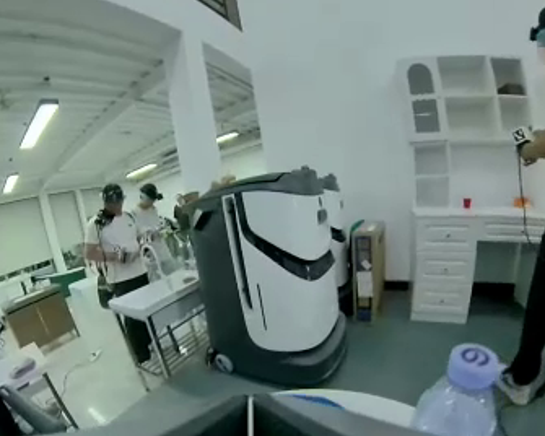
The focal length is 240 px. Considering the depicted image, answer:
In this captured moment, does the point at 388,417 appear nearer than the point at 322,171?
Yes

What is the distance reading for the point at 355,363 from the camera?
1.156m

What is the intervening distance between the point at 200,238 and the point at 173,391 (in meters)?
0.909

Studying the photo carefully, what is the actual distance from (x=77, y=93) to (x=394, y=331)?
3.641 metres

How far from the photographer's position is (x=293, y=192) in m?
1.058

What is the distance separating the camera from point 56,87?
6.153 feet

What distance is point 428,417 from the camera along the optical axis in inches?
4.65

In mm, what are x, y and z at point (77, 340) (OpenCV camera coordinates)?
(-2350, 1369, 2143)

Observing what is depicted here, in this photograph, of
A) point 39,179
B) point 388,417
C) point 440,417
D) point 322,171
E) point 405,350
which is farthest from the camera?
point 39,179

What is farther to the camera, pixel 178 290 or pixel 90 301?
pixel 90 301

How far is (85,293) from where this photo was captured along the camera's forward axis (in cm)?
275.4

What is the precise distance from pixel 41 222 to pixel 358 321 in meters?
6.282

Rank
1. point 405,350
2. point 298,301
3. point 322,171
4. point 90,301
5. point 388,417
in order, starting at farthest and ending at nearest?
point 90,301
point 322,171
point 405,350
point 298,301
point 388,417

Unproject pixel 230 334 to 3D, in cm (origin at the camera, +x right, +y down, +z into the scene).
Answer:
(-22.0, 60.9, 117.2)

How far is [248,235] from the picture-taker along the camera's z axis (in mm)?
1063

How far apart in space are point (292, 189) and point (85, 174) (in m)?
5.613

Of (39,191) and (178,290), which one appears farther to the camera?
(39,191)

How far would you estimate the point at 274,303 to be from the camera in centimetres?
103.9

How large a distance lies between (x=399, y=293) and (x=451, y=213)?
87.2 centimetres

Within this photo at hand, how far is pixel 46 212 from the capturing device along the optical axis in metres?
4.159

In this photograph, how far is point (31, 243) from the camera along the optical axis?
12.762ft

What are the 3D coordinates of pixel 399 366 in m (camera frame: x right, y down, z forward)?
(0.703, 0.761, 1.079)

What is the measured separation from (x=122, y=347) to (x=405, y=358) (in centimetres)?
251.0
